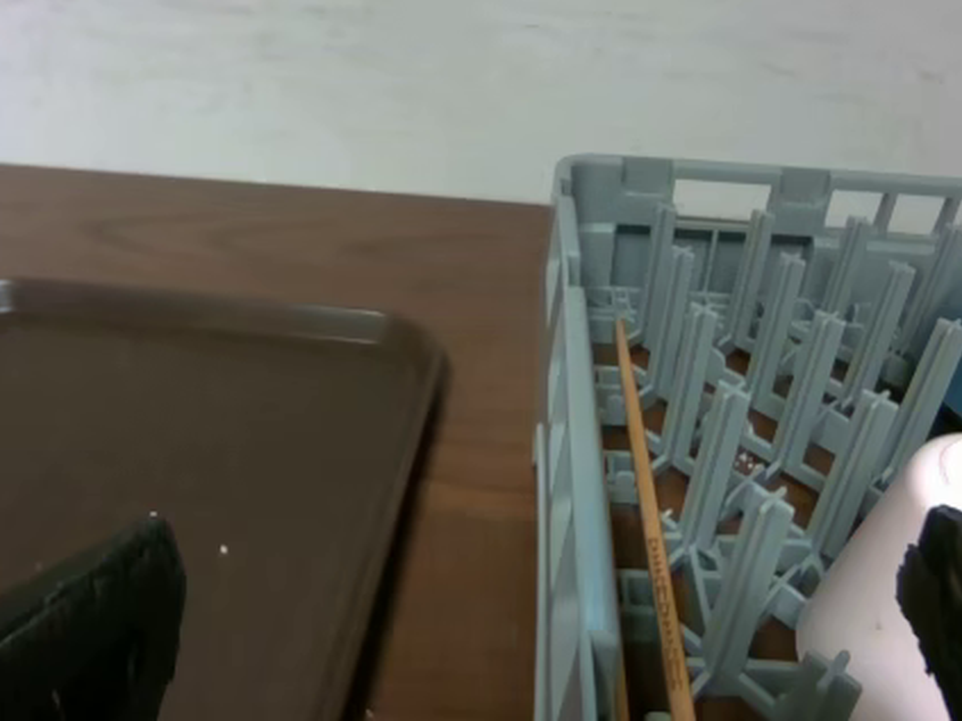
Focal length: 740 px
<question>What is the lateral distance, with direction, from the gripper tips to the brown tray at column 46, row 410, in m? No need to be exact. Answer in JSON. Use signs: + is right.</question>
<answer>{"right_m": -0.24}</answer>
